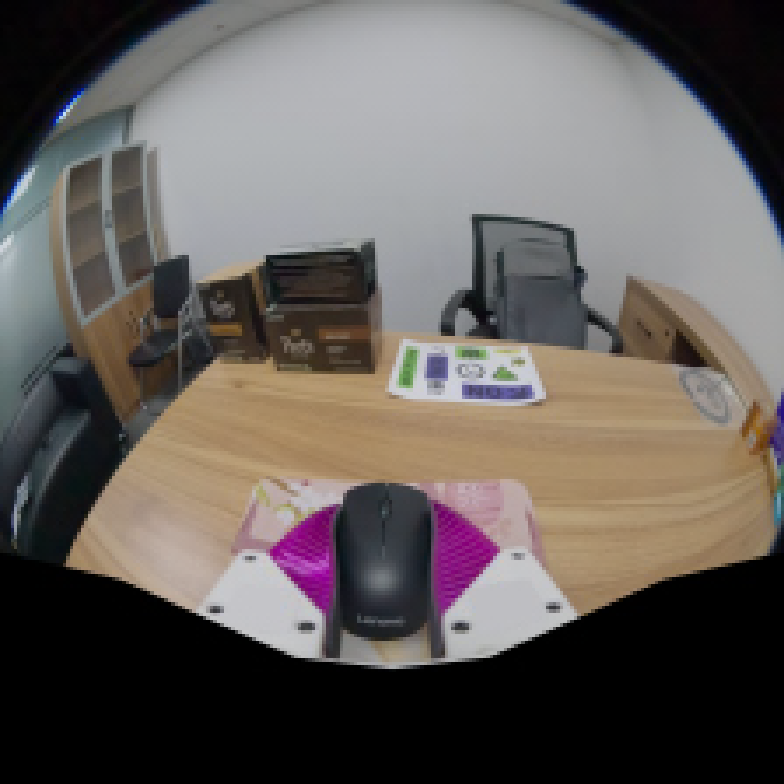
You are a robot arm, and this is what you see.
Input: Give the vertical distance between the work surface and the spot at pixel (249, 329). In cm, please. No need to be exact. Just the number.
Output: 6
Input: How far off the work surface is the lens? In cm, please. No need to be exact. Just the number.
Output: 24
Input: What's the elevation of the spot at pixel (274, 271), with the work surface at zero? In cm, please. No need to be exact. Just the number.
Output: 15
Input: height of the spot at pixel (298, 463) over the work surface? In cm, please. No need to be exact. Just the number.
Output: 0
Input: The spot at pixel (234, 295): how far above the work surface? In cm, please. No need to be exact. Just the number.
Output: 12
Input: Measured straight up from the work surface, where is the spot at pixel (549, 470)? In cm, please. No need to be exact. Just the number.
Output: 0
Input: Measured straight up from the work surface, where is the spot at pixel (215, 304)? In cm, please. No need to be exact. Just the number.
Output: 11
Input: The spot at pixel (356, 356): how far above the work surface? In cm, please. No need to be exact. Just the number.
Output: 3
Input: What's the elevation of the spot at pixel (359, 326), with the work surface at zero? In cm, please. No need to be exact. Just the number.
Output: 7
